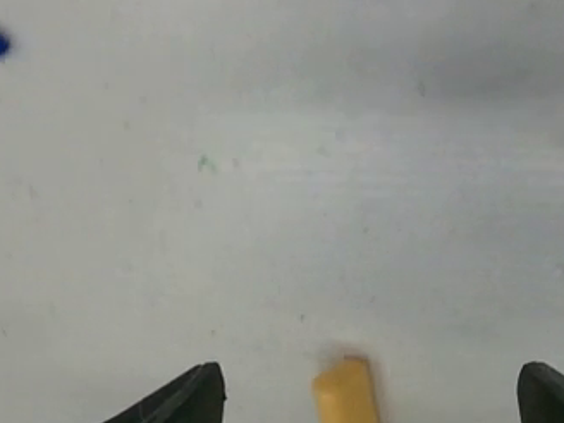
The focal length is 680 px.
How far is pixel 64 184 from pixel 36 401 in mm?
130

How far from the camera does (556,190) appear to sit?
0.659ft

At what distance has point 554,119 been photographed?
193 mm

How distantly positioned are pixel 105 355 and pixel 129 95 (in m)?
0.126

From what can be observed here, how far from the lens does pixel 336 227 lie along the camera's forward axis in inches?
9.38

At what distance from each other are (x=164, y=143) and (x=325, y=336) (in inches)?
3.67

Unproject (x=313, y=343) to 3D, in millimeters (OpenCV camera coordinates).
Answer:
(13, 52, 264)

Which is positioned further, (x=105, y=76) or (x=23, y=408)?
(x=23, y=408)

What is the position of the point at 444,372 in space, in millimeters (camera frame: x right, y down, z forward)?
(61, 60, 246)

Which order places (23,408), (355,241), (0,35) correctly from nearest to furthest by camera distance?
(355,241), (0,35), (23,408)

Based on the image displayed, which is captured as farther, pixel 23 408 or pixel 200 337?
pixel 23 408

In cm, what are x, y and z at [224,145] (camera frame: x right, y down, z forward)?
(-1.9, -2.3, 24.2)

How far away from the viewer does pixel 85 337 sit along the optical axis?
1.030 feet

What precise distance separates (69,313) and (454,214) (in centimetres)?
18.2

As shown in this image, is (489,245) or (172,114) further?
(172,114)

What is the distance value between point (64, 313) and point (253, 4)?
0.169 meters

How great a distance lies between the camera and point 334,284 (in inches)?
9.79

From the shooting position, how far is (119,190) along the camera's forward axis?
27.0cm

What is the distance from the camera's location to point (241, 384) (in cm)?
28.9

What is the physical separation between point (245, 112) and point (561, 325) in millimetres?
130

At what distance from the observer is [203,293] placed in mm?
275

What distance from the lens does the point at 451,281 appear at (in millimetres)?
229

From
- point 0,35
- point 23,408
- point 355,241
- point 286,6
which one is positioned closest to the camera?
point 286,6
